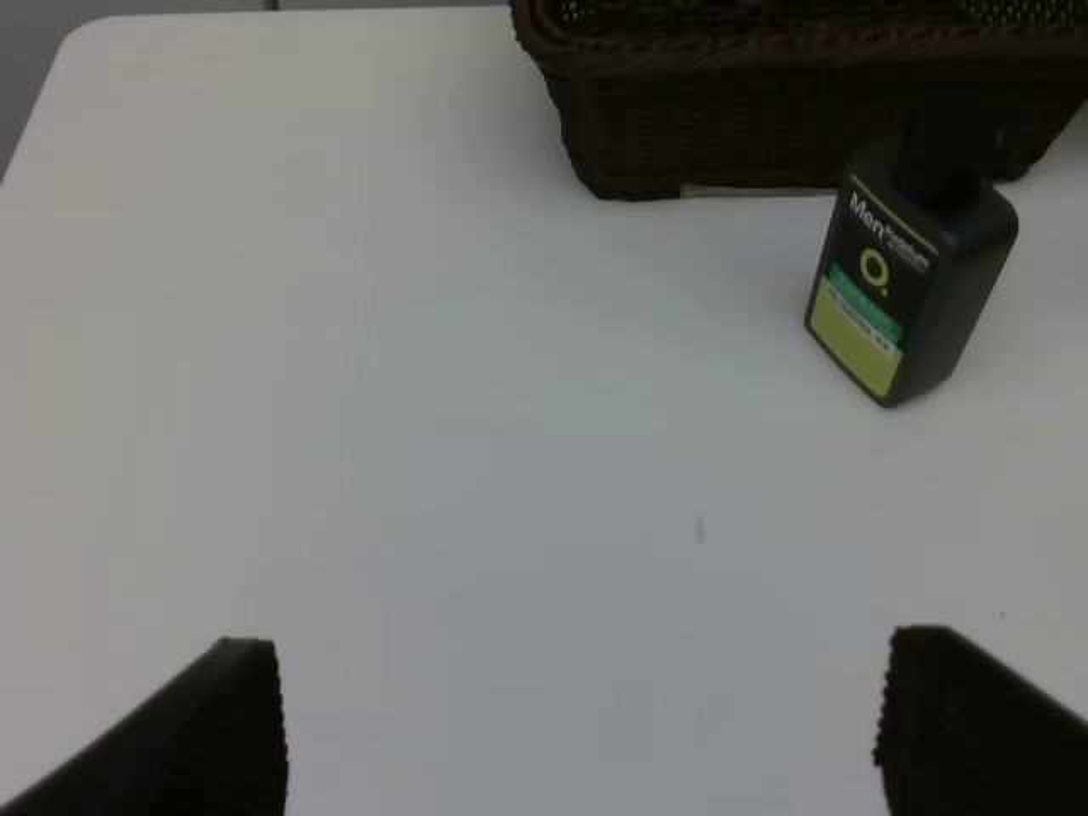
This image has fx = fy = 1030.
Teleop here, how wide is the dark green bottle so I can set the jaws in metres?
0.065 m.
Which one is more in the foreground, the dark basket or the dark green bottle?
The dark green bottle.
